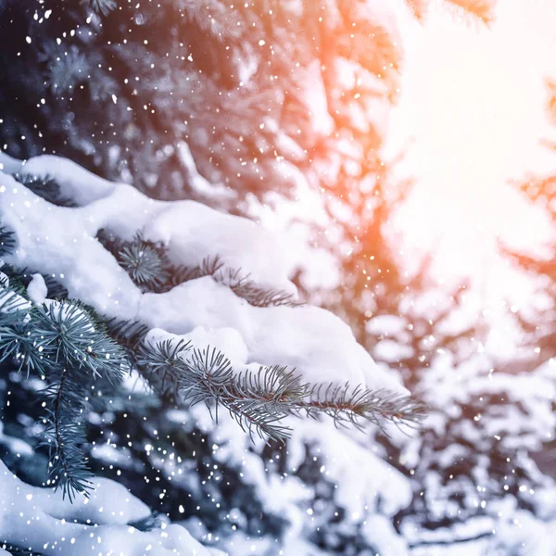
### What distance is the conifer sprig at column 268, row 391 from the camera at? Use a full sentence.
In this image, the depth of the conifer sprig at column 268, row 391 is roughly 50.1 centimeters.

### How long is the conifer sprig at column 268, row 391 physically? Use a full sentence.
In real life, the conifer sprig at column 268, row 391 is about 22.0 centimeters long.

